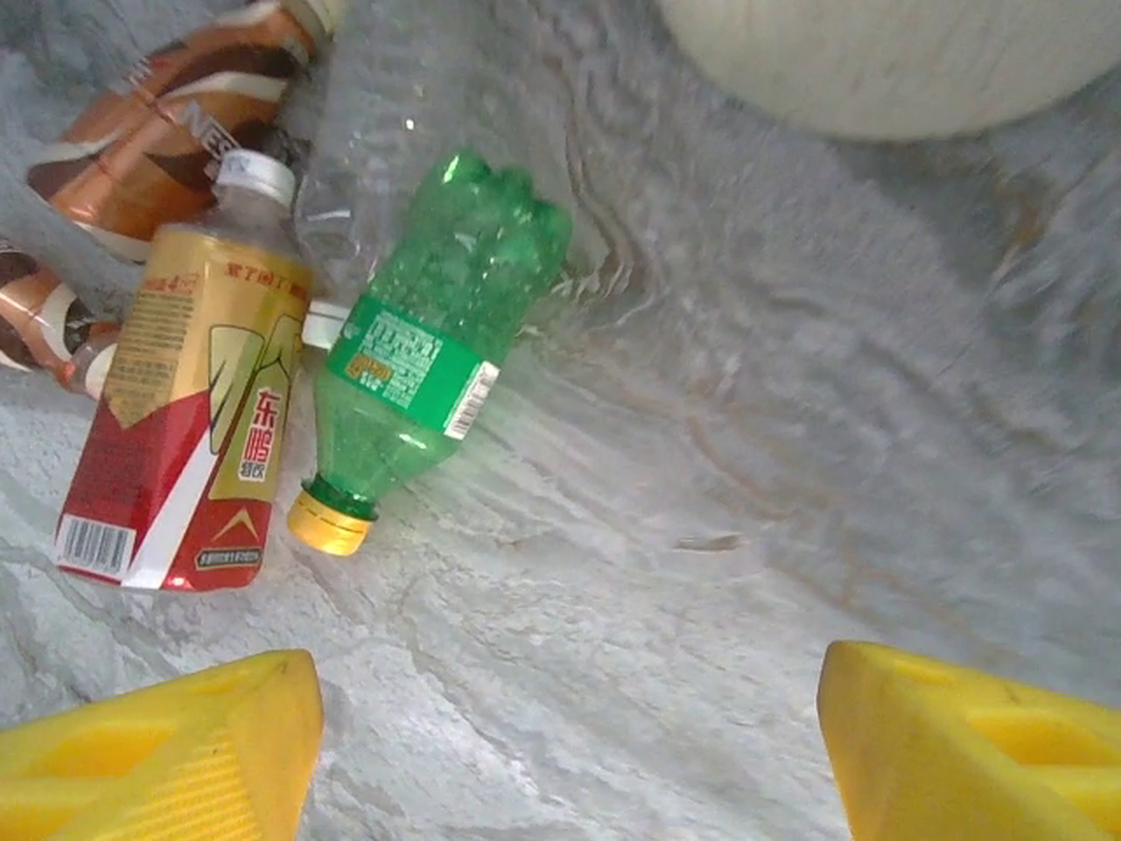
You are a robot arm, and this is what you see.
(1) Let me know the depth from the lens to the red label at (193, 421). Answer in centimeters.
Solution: about 25.9 cm
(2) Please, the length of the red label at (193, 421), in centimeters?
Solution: about 13.4 cm
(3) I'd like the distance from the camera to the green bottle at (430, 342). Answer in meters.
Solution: about 0.242 m
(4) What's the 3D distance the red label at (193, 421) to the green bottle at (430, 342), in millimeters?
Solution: about 99 mm
